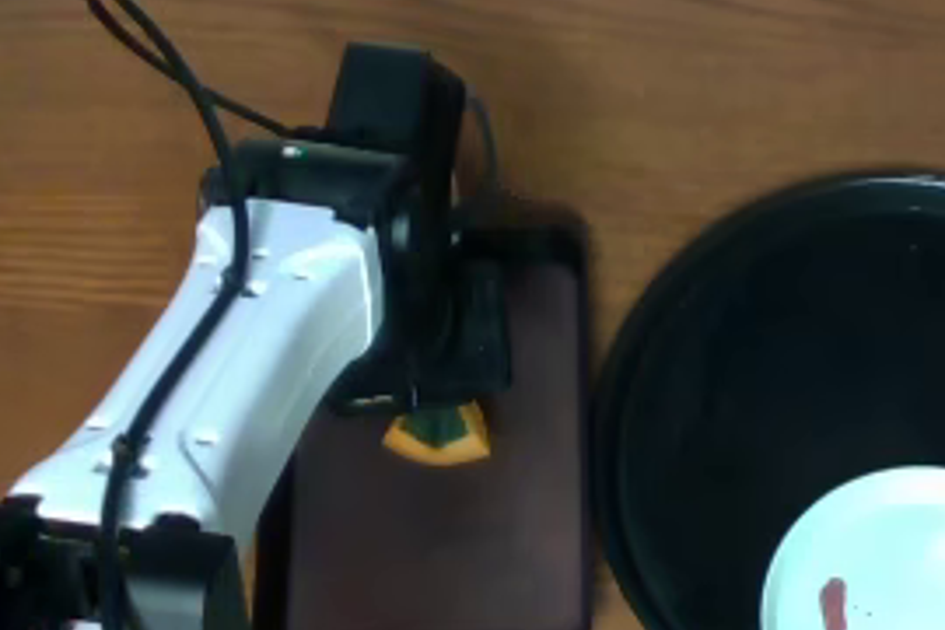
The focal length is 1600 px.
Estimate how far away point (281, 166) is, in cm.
63.1
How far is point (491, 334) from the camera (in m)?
0.801
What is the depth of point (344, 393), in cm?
79.7
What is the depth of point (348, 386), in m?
0.798
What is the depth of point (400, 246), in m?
0.634
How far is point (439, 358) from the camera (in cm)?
78.1
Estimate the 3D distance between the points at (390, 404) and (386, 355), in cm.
6.4
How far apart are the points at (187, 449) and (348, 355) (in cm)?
12.0
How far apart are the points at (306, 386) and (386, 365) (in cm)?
18.5
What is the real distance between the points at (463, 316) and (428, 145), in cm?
11.1
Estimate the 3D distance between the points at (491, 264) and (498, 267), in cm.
0.4
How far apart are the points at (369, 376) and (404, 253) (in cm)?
17.6
